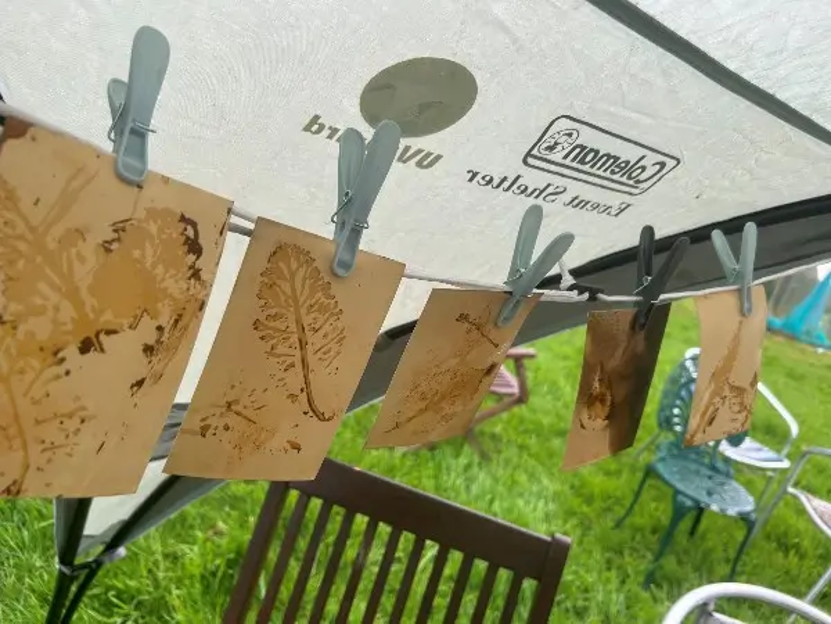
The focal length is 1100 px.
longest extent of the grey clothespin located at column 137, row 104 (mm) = 77
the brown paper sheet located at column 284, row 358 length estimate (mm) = 148
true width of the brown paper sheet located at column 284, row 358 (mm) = 85
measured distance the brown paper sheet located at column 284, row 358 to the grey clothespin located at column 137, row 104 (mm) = 170
